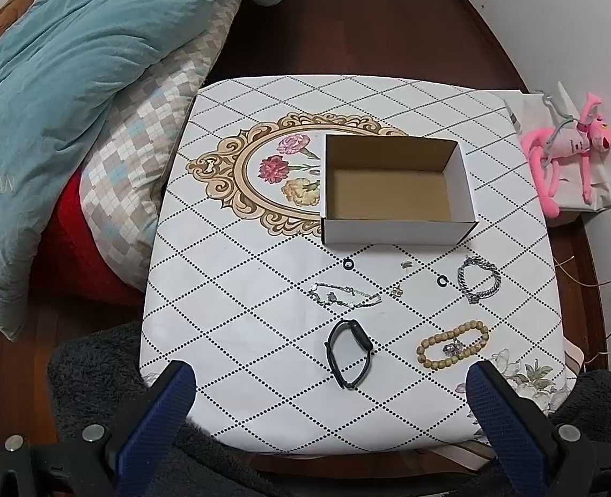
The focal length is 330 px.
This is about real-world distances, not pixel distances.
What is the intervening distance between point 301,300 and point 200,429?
19.9 centimetres

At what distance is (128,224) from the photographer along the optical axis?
1.437 feet

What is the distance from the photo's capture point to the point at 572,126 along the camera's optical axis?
0.658 metres

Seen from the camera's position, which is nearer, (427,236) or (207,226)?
(427,236)

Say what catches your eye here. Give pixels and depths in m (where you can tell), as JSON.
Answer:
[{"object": "black band bracelet", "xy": [348, 353]}, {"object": "diamond-patterned desk", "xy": [240, 310], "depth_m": 0.383}, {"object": "white cardboard box", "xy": [393, 195], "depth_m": 0.425}]

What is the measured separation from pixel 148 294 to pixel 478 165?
0.507 metres

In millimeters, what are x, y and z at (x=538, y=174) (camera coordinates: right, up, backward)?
(598, 202, -680)

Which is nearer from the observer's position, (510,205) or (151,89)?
(510,205)

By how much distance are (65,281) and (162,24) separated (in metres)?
0.518

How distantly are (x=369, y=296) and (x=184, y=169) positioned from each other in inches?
12.75

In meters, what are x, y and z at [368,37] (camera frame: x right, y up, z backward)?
(0.261, 0.938, -1.222)

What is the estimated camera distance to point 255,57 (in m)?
1.193

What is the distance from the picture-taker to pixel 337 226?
0.358 m

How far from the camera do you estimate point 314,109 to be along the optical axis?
0.494 m

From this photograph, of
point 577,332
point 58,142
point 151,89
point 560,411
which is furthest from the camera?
point 577,332

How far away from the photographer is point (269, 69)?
1155 mm

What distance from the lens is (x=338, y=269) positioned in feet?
1.293

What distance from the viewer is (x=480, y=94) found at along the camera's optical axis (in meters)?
0.501
